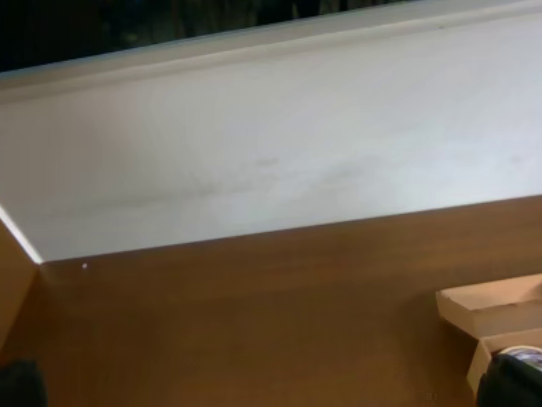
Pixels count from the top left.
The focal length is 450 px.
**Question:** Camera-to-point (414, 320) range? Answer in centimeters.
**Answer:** roughly 70.9 cm

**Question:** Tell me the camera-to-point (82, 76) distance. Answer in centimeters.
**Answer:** roughly 68.1 cm

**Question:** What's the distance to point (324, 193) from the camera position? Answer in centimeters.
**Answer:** roughly 85.4 cm

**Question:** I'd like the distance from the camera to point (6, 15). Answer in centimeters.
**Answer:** roughly 68.3 cm

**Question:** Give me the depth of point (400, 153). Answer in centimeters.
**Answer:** roughly 80.1 cm

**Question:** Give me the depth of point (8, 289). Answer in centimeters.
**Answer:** roughly 83.2 cm

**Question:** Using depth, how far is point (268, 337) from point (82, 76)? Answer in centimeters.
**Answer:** roughly 49.9 cm

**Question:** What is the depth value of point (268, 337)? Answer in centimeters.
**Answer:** roughly 72.5 cm

